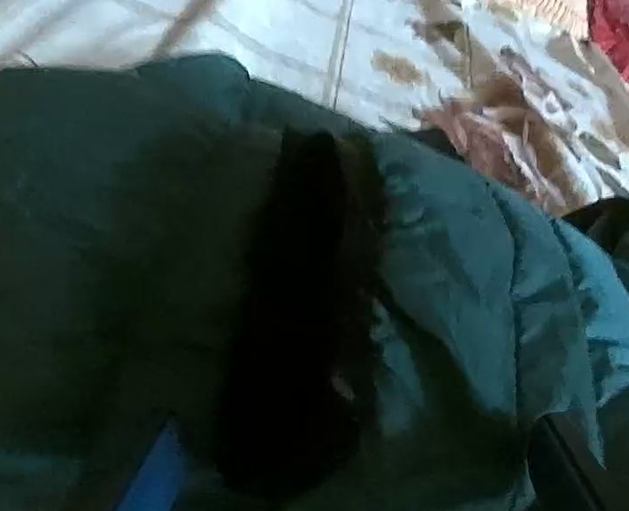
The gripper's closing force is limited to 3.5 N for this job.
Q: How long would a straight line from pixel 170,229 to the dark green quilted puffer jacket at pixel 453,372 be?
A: The segment joining pixel 170,229 and the dark green quilted puffer jacket at pixel 453,372 has a length of 3.4 in.
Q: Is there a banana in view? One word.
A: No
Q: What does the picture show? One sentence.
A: A dark green padded item with a long, black, fuzzy-looking shape on it lies on pale patterned fabric.
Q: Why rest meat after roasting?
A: Resting lets the juices settle so that the meat stays moist when it is cut.
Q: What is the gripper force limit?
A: 3.5 N
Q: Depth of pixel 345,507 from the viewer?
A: In camera coordinates, pixel 345,507 has a depth of 4.2 in.
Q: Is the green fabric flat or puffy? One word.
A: Puffy
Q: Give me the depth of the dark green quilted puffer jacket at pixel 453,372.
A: Seen from the camera, the dark green quilted puffer jacket at pixel 453,372 lies at a depth of 4.4 in.
